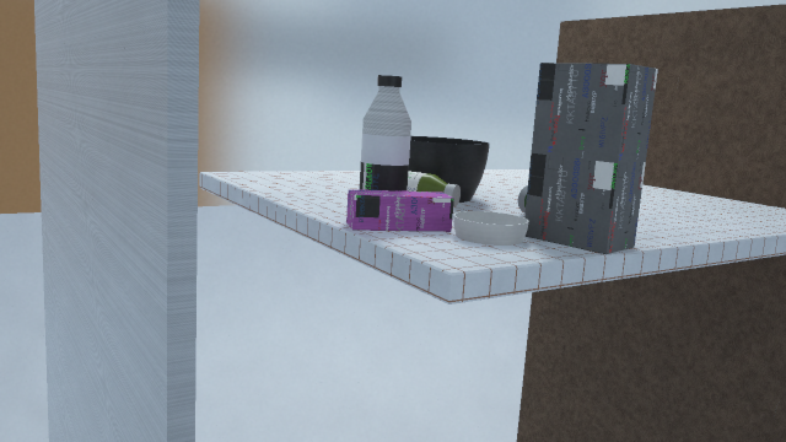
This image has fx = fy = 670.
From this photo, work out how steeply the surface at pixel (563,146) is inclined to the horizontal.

90°

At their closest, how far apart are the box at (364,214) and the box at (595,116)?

86 mm

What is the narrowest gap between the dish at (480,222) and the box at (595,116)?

7 mm

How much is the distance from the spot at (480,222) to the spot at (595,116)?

184 mm

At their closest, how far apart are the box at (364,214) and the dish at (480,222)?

5 mm

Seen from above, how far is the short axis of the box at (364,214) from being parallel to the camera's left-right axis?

76°

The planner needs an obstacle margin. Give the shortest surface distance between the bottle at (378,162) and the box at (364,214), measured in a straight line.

8 mm

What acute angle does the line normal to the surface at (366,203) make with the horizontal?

0°

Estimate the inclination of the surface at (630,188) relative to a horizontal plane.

90°

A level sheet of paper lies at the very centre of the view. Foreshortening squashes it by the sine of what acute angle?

10°

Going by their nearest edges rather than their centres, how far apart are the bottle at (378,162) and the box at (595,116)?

151 mm

